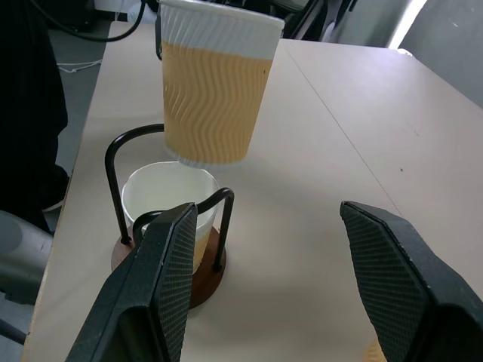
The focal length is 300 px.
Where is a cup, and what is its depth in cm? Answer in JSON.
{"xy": [219, 47], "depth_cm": 15.3}
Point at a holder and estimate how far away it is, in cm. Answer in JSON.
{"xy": [225, 194], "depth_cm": 19.7}
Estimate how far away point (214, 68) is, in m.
0.158
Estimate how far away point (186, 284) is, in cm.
8.2
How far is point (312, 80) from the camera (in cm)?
60.1
